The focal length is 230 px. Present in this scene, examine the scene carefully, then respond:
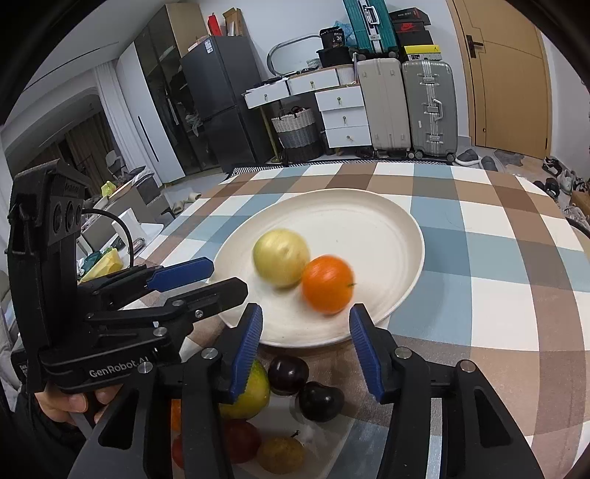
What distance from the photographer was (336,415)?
4.41 inches

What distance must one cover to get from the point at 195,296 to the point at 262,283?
92 mm

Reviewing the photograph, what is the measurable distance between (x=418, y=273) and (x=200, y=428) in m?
0.149

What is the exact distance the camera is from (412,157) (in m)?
1.423

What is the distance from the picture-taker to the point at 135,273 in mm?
139

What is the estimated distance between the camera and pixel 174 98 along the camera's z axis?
182.1 cm

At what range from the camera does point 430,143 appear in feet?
4.244

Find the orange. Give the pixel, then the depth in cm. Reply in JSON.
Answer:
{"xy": [327, 284], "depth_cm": 15.1}

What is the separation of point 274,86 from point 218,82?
0.542m

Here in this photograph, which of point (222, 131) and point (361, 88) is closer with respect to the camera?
point (361, 88)

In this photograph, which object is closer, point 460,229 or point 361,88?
point 460,229

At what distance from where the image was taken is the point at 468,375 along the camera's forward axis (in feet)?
0.183

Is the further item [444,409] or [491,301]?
[491,301]

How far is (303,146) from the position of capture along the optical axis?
5.858ft

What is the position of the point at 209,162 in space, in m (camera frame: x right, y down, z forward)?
(-1.146, -1.095, 2.362)

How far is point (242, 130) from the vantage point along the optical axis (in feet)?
5.804

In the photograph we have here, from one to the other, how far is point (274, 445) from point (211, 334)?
120 mm

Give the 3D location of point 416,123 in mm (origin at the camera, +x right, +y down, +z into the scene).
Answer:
(771, -914, 1247)
